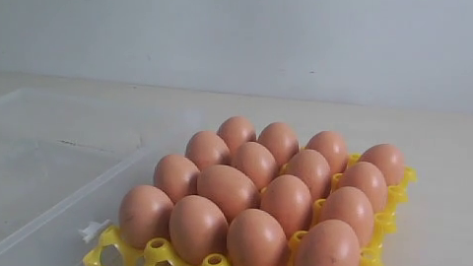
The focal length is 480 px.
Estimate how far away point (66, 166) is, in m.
0.54
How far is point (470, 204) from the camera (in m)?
0.48
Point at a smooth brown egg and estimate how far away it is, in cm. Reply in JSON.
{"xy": [199, 227], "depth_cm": 34.3}
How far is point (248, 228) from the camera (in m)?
0.33
